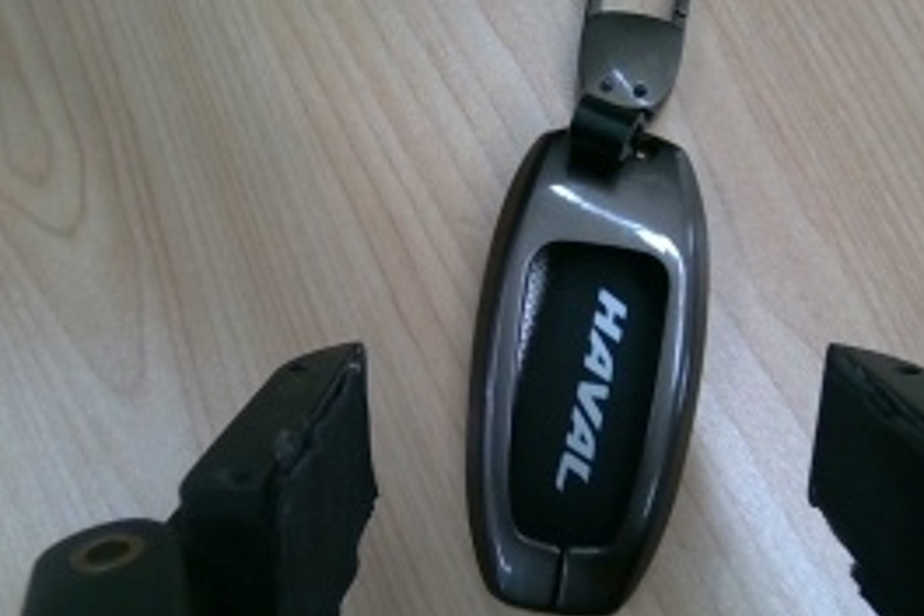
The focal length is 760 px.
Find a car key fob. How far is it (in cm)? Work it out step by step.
Pixel: (593, 309)
Edge pixels: (492, 259), (704, 286)
Size in pixels = √((704 - 492)² + (286 - 259)²) = 214 px
Actual size ≈ 3.8 cm
Distance from the camera = focal length · actual size / size in pixels = 760 · 3.8 / 214 = 13.5 cm
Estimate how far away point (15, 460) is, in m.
0.152
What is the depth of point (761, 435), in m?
0.149
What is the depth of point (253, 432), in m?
0.076
